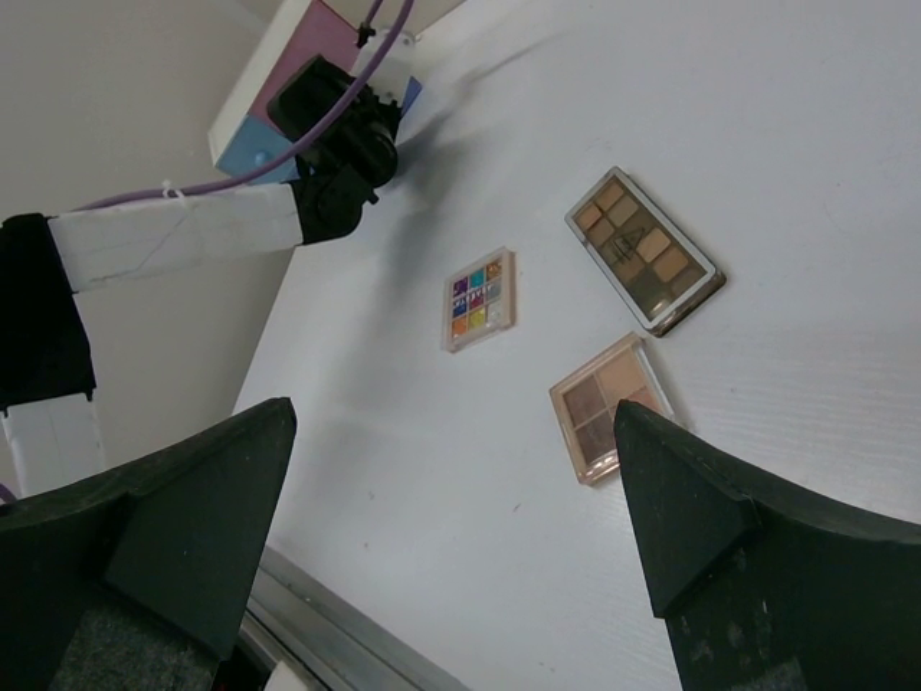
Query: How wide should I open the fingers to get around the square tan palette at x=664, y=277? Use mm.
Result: 50 mm
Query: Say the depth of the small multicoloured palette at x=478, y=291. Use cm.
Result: 46.5 cm
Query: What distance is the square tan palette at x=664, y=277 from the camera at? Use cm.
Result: 33.6 cm
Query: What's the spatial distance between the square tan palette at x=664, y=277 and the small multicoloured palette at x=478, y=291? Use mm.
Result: 169 mm
